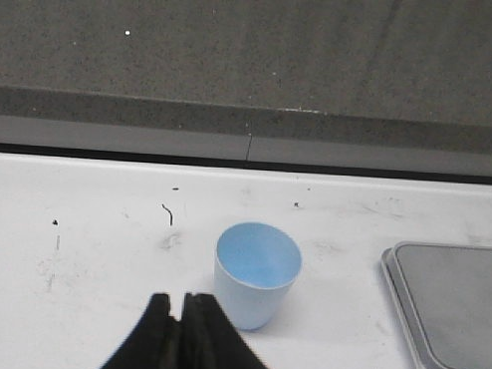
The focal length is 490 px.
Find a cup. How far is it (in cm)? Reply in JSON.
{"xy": [259, 259], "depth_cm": 47.2}
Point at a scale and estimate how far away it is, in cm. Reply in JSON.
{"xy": [449, 288], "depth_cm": 46.9}
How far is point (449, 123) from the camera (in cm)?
57.0
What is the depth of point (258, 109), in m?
0.558
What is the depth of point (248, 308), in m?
0.428
